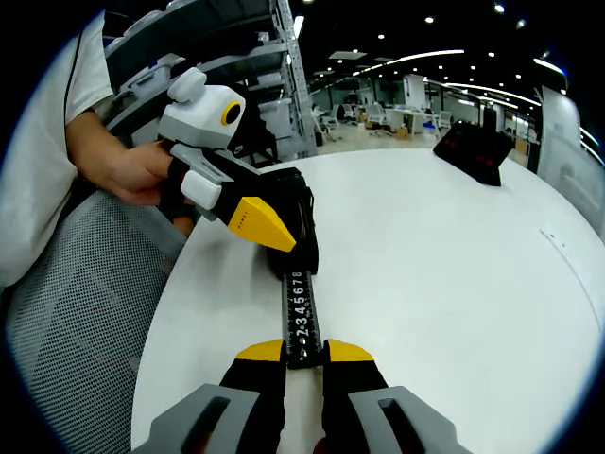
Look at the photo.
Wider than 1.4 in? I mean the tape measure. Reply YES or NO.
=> NO
